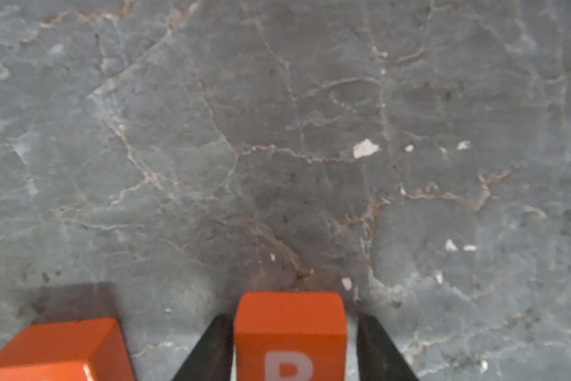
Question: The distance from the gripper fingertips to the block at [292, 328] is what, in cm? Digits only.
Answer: 1.8

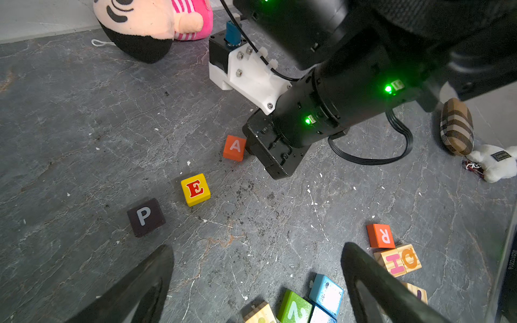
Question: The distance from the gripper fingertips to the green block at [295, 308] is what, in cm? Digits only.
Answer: 15.5

